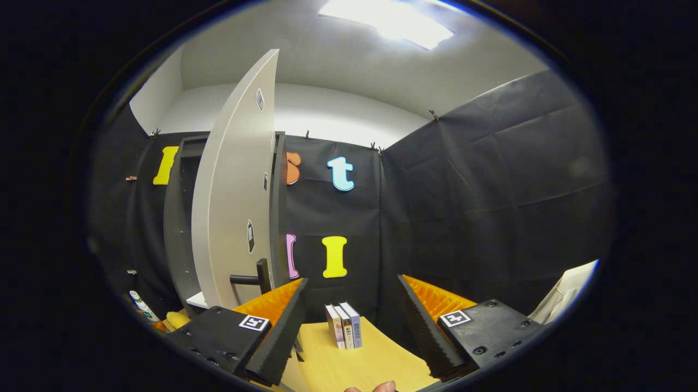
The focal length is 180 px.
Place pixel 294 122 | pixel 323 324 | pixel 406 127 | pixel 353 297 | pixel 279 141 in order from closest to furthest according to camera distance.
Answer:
pixel 279 141
pixel 323 324
pixel 353 297
pixel 294 122
pixel 406 127

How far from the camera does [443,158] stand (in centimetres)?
72.2

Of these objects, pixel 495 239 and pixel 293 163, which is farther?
pixel 293 163

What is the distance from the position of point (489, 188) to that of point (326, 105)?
4.865 ft

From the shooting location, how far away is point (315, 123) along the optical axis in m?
1.240

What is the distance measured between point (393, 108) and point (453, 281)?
207.3 cm

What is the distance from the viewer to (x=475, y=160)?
1.829ft

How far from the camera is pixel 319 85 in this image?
152.6 centimetres

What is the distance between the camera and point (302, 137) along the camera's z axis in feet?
3.597

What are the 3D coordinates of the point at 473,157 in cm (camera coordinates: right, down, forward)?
(50.7, -19.9, 57.0)

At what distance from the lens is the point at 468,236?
559 millimetres

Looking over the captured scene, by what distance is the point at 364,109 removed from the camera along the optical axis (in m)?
1.561

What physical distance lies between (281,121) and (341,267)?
125.4 cm

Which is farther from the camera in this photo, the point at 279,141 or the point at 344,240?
the point at 344,240

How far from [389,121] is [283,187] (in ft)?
5.157

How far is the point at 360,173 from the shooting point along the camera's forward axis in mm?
1187

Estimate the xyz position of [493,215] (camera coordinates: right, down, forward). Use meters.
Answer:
(0.522, 0.066, 0.475)

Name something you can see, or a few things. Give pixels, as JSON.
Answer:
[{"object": "door", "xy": [232, 201]}]
